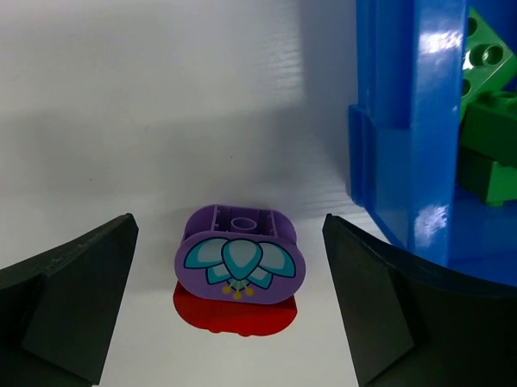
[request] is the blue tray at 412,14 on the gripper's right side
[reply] yes
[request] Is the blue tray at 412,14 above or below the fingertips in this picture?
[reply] above
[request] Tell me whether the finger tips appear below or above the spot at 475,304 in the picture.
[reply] above
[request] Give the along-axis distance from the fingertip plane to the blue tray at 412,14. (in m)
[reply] ~0.006 m
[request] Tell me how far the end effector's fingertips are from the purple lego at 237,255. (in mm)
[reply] ~20 mm
